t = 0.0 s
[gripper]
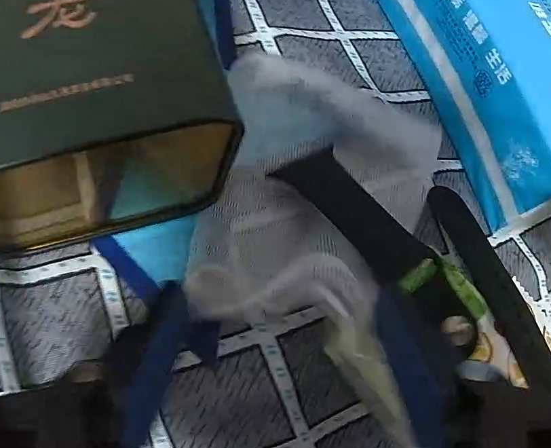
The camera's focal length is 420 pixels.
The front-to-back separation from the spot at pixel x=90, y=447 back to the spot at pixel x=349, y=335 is 7.6 cm.
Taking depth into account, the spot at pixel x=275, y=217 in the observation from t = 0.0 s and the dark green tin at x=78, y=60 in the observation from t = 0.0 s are 8.9 cm apart.
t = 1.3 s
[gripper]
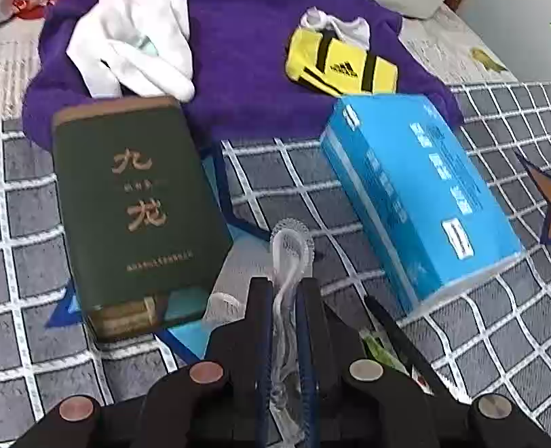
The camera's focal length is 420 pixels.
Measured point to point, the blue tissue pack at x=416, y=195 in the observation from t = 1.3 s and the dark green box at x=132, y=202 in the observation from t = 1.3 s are 17.2 cm apart.
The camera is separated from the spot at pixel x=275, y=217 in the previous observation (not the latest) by 15.0 cm.
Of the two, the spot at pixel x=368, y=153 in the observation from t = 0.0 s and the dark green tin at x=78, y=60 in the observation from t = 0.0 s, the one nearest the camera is the dark green tin at x=78, y=60 in the observation from t = 0.0 s.
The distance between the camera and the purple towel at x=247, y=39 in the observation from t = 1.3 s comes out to 38.3 cm.
